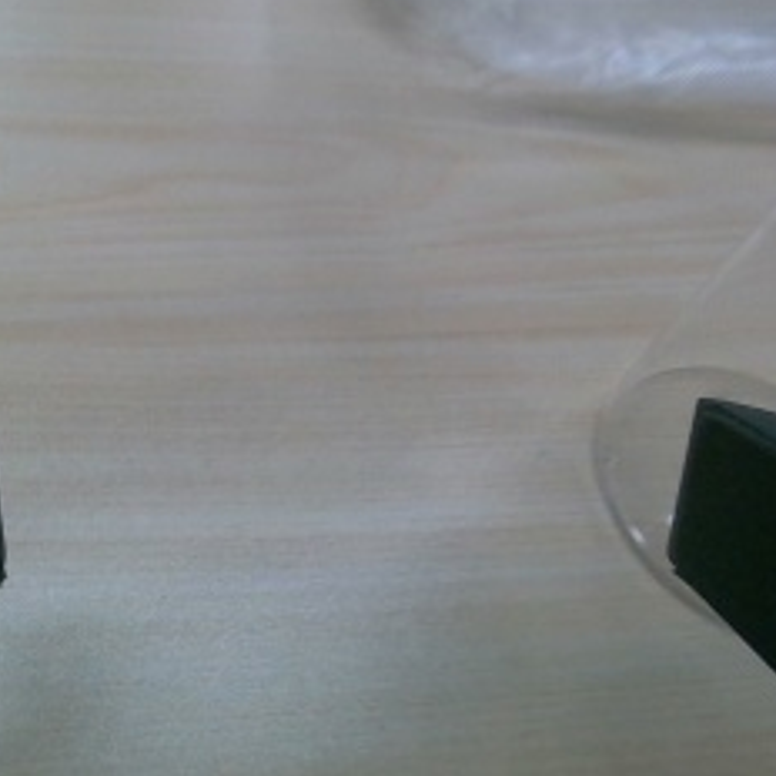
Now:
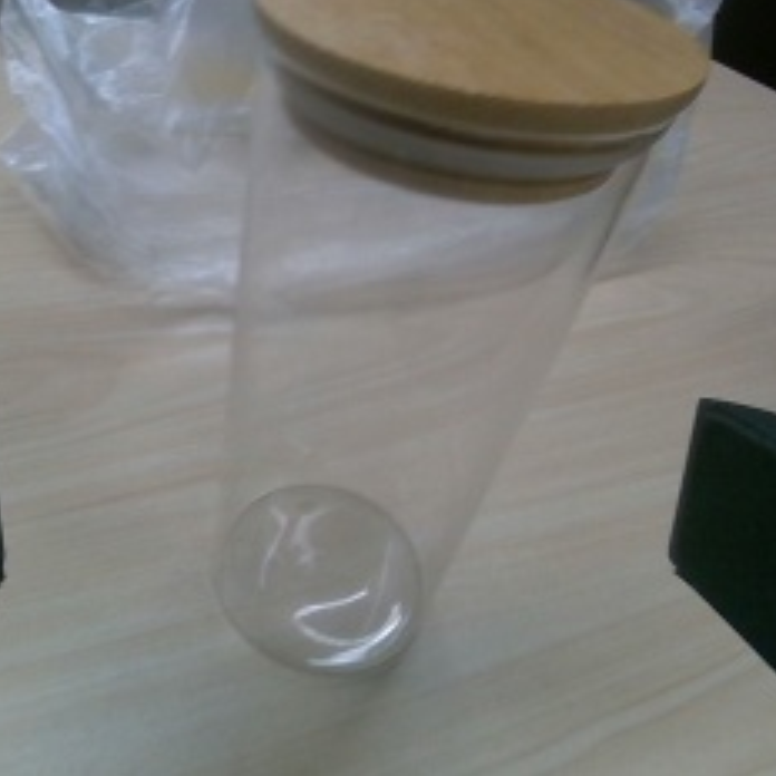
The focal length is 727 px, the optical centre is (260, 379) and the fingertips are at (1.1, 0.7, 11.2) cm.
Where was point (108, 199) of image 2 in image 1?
out of view
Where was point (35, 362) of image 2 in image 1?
[339, 139]
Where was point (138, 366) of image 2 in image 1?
[475, 166]
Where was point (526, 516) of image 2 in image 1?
out of view
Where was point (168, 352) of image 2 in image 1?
[515, 155]
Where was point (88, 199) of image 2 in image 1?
out of view
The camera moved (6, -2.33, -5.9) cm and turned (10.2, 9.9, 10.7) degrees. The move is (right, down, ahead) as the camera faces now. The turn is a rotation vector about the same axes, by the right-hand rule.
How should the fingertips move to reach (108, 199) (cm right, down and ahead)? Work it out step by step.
Match in image 1: out of view, so can't triangulate
Depth ≈ 28.5 cm
Right of the camera = (x - centre x) · depth / focal length = (108 - 260) · 28.5 / 727 = -6.0 cm
Down from the camera = (y - centre y) · depth / focal length = (199 - 379) · 28.5 / 727 = -7.1 cm
Offset = (right, down, depth) - fingertips = (-6.0, -7.1, 28.5) - (1.1, 0.7, 11.2) = (-7.1, -7.8, 17.3) cm
Between the fingers? no
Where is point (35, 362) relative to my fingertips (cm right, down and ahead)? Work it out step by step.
Match in image 1: (339, 139)
Lens distortion: small
With the camera's turn undone = (339, 139) rotated by (-10.2, -9.9, -10.7) degrees = (180, 277)
Shift in x = 180 - 35 = 145 px
Pixels from centre = 180 - 260 = -80 px
Depth = (focal length · move right - pixels from centre · move ahead) / shift = (727 · 6 - (-80) · (-5.9)) / 145 = (4362 - 472) / 145 = 3890 / 145 = 26.8 cm
Right of the camera = (x - centre x) · depth / focal length = (35 - 260) · 26.8 / 727 = -8.3 cm
Down from the camera = (y - centre y) · depth / focal length = (362 - 379) · 26.8 / 727 = -0.6 cm
Offset = (right, down, depth) - fingertips = (-8.3, -0.6, 26.8) - (1.1, 0.7, 11.2) = (-9.4, -1.3, 15.6) cm
Between the fingers? no
